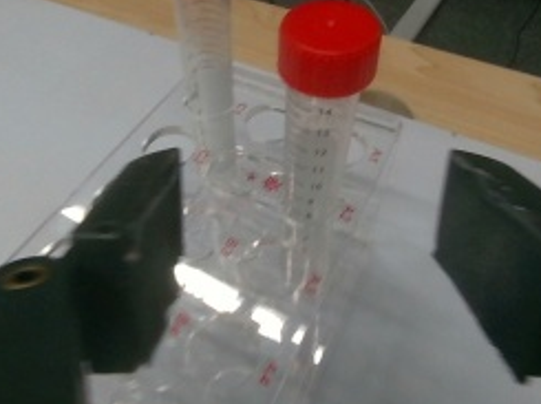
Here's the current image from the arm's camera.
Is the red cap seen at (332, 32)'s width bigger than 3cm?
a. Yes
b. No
b

